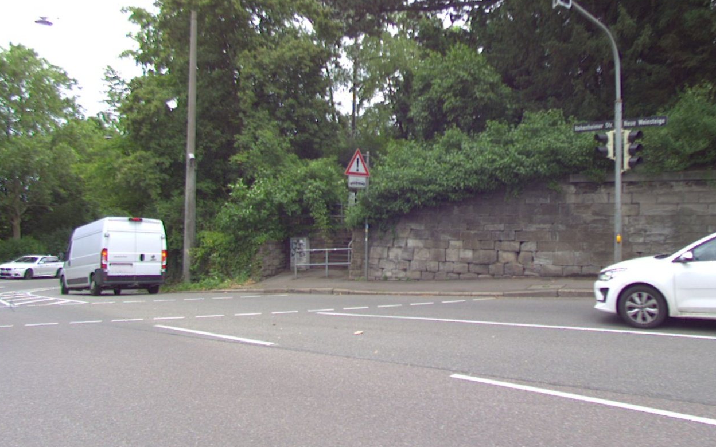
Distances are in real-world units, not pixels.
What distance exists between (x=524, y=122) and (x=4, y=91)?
42.2 m

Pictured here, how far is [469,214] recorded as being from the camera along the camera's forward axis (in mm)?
14662

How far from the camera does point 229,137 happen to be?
25.4 metres

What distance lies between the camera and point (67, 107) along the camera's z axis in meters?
49.3

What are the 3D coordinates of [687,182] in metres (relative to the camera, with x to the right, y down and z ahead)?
(7.53, -0.91, 12.56)

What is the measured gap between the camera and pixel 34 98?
43.8 meters

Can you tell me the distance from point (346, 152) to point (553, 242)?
21.6m

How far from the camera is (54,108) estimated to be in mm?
50469

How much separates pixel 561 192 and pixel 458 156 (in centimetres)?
281

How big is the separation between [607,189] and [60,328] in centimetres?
1183

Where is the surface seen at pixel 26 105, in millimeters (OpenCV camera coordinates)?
(-26607, -9230, 48148)

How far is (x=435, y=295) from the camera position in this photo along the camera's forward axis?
43.5 ft

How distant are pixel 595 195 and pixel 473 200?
3.02 meters

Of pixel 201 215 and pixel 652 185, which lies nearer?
pixel 652 185

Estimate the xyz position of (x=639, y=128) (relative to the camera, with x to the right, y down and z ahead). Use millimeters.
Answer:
(6179, -2040, 12166)

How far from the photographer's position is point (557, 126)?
1395cm

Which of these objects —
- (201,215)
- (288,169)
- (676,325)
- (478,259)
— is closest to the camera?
(676,325)

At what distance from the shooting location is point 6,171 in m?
41.3

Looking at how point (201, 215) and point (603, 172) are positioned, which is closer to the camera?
point (603, 172)

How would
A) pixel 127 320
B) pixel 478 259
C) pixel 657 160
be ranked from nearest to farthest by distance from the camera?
pixel 127 320 → pixel 657 160 → pixel 478 259

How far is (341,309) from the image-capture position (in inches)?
473

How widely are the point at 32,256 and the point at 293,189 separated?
33974mm

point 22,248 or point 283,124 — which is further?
point 22,248
